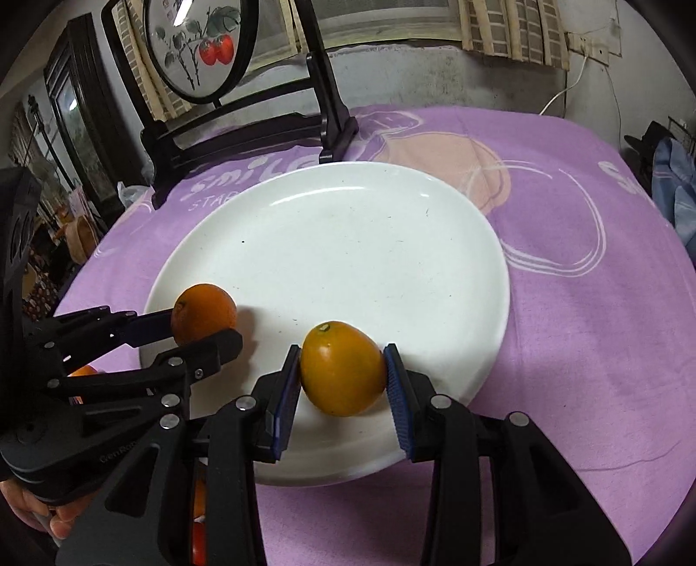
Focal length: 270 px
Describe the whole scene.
Two black grippers each hold a small orange fruit over a large white plate. The plate rests on a purple cloth printed with white lettering and drawings. Behind it are a dark framed stand with a picture of red fruit, a worn pale wall and checked curtains.
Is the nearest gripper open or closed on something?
It is closed around a round orange fruit.
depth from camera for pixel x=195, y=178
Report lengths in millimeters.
395
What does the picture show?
It shows two black grippers holding orange fruits over a white plate on a purple cloth.
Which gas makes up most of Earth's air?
Nitrogen
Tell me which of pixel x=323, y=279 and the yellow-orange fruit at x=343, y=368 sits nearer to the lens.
yellow-orange fruit at x=343, y=368
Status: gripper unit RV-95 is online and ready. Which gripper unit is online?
The gripper unit online is RV-95.
